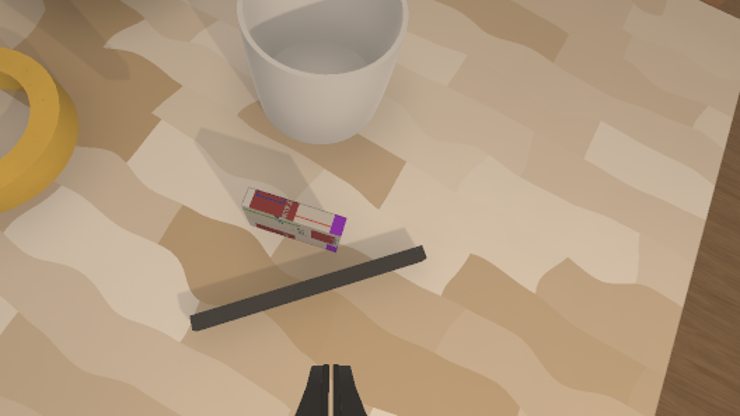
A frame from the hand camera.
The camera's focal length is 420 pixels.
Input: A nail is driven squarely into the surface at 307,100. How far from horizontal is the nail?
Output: 1°
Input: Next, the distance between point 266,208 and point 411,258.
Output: 94 millimeters
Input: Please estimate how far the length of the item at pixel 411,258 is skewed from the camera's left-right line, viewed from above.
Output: 19°
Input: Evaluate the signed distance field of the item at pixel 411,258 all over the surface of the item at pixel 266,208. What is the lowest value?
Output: 13 millimeters
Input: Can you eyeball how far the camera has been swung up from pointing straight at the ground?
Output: 20°
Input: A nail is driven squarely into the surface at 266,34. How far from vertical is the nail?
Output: 87°
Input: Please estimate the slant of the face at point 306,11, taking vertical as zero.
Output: 3°
